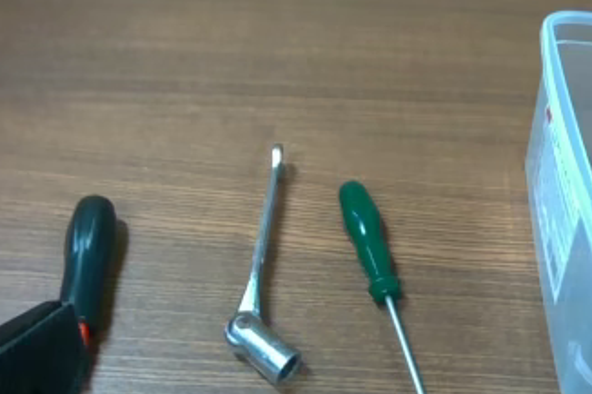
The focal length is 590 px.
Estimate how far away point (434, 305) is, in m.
0.282
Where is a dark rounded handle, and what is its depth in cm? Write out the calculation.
Position in the image: (93, 229)
Endpoints: (66, 259), (109, 266)
Apparent size = sqrt((109 - 66)^2 + (266 - 259)^2) = 44 px
Physical size: about 1.9 cm
Distance = focal length * physical size / apparent size = 590 * 1.9 / 44 = 25.5 cm
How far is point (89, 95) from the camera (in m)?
0.401
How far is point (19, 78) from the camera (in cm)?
41.2
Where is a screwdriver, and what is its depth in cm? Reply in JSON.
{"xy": [358, 209], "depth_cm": 31.1}
